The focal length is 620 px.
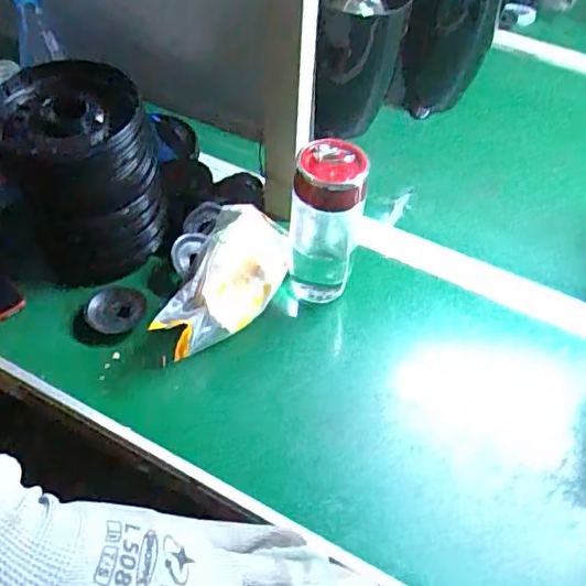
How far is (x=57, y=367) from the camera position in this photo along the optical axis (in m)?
0.612

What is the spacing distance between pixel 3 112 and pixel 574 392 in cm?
62.4

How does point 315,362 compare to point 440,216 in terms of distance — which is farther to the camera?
point 440,216

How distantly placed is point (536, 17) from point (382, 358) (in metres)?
0.878

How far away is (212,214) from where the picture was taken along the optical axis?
691 millimetres

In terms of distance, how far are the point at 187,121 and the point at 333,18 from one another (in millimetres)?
227

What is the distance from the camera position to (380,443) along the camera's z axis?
22.55 inches

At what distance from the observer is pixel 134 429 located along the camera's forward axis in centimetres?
57.3

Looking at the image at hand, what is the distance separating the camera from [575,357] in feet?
2.105

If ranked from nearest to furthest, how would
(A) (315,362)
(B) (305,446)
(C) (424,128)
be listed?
(B) (305,446) → (A) (315,362) → (C) (424,128)

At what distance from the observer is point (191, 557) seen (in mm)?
233

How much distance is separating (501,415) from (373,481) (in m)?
0.147

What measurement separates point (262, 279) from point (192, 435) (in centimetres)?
17.8

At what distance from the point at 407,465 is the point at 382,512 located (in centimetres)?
5.2

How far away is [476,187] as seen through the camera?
0.856 m

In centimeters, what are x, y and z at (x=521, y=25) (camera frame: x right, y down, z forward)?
(43.5, -50.8, 117.5)

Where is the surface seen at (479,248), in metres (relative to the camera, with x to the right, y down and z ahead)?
(0.240, -0.057, 0.794)

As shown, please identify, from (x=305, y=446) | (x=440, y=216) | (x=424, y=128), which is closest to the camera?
(x=305, y=446)

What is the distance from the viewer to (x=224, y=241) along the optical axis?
0.629m

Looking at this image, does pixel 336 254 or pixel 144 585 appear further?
pixel 336 254

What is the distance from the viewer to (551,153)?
89.8cm

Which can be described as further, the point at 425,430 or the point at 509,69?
the point at 509,69

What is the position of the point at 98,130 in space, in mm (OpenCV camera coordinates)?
(-182, -152, 578)
